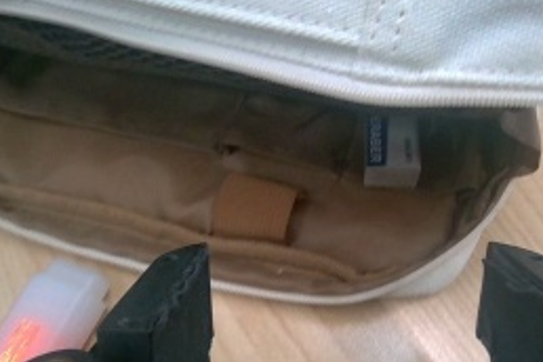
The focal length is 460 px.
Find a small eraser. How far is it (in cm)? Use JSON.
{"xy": [392, 169], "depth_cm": 15.2}
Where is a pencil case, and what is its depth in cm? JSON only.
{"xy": [295, 129], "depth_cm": 17.2}
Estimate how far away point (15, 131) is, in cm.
18.7
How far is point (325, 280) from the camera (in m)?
0.148
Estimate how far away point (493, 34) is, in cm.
9.1
